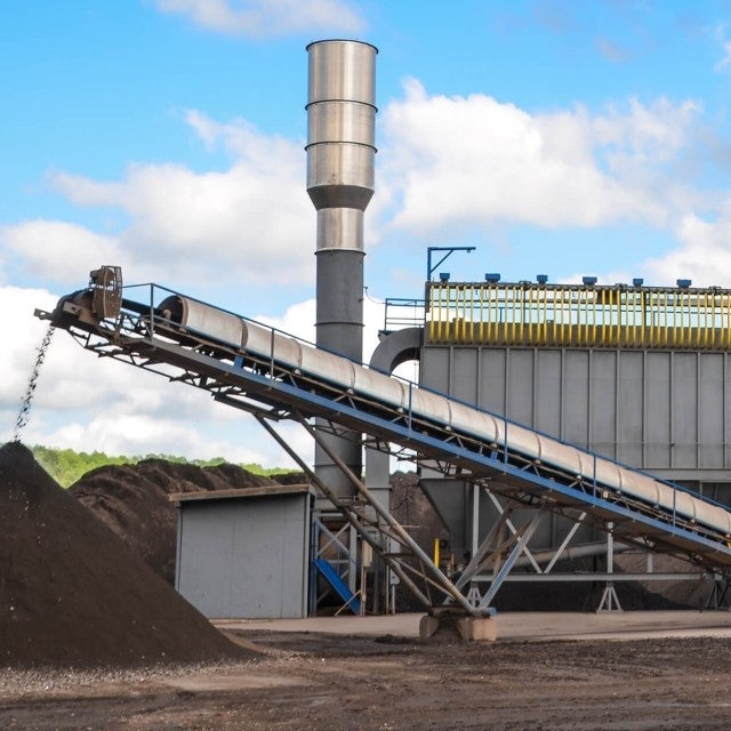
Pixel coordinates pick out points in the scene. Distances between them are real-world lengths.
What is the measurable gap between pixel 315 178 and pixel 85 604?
1952cm

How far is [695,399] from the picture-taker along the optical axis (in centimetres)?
4128

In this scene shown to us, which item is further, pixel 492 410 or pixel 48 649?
pixel 492 410

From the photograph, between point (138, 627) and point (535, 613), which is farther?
point (535, 613)

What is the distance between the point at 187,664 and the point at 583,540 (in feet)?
70.2

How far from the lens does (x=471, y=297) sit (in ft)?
135

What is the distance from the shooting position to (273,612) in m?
38.7

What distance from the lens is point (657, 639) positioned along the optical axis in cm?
2747

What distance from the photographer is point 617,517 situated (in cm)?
3012

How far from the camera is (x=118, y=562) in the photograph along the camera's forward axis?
21766mm

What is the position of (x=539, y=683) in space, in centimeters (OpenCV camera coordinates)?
(245, 448, 1927)

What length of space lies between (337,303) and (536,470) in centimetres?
1079

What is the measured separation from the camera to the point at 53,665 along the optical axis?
62.4ft

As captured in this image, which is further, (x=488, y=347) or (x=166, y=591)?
(x=488, y=347)

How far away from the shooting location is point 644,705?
16.7m

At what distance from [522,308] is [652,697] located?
24.2 metres

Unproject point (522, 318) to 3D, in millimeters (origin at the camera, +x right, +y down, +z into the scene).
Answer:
(4693, -1417, 40906)

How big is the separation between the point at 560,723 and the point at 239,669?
7.33 m

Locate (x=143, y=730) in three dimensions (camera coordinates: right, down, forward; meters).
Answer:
(-2.38, 3.92, 14.69)

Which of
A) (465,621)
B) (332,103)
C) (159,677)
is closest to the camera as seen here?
(159,677)

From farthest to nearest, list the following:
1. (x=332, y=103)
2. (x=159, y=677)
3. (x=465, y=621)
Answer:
(x=332, y=103) → (x=465, y=621) → (x=159, y=677)

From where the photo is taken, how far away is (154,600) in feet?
71.0

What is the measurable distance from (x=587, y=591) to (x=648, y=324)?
8.39 m
